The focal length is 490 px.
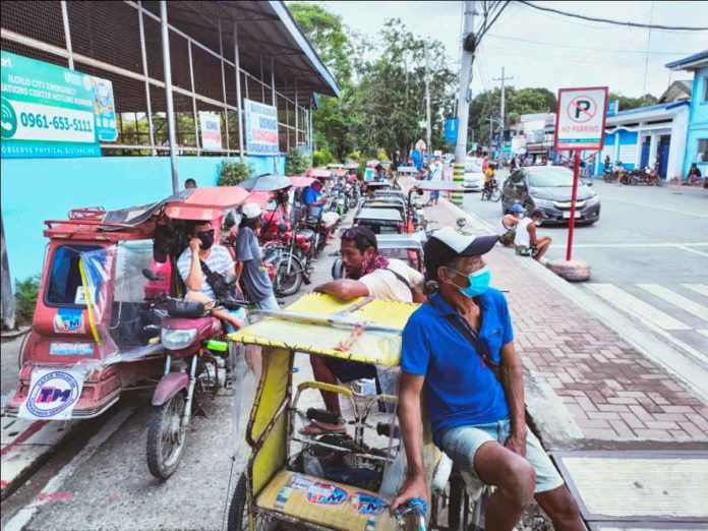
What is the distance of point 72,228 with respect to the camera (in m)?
3.35

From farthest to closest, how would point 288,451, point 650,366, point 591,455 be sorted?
1. point 650,366
2. point 591,455
3. point 288,451

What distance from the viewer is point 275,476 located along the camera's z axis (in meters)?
2.42

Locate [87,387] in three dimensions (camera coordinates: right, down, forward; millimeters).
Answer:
(-1636, 748, 3010)

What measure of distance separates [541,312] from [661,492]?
3354 millimetres

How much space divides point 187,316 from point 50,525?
1380 mm

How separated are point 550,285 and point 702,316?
2.28m

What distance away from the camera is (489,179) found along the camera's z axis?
19.9 meters

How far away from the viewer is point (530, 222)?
9.27m

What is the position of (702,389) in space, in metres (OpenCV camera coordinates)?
(2.84, 1.01, 3.98)

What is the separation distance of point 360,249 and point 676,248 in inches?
257

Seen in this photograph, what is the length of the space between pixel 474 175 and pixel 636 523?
23132mm

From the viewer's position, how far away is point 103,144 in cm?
693

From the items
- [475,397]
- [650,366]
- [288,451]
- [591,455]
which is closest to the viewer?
[475,397]

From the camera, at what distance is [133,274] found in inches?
142

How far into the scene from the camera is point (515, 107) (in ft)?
183

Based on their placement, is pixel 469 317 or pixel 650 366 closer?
pixel 469 317

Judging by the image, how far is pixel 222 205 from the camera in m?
3.59

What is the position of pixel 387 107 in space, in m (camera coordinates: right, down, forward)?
(1.69, -8.08, 24.98)

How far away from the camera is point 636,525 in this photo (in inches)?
102

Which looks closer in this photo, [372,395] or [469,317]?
[469,317]

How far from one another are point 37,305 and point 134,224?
0.77 m

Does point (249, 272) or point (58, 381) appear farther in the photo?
point (249, 272)
